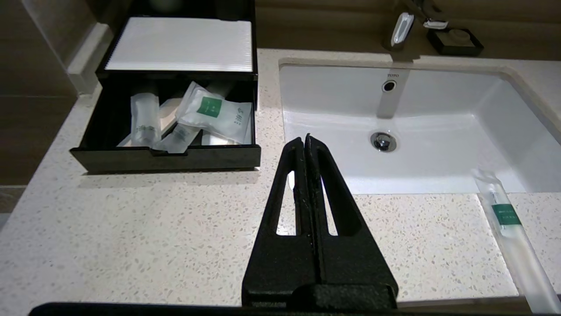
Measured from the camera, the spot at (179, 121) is 14 in away.
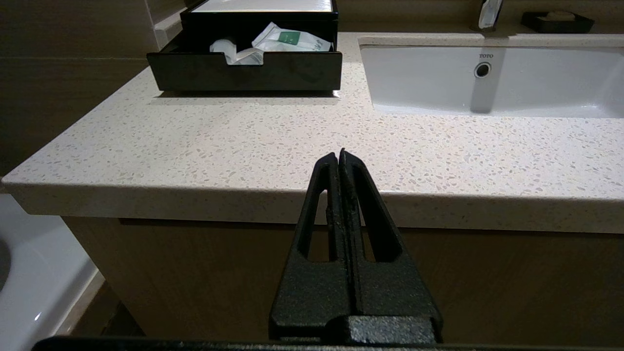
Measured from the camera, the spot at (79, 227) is 12 in away.
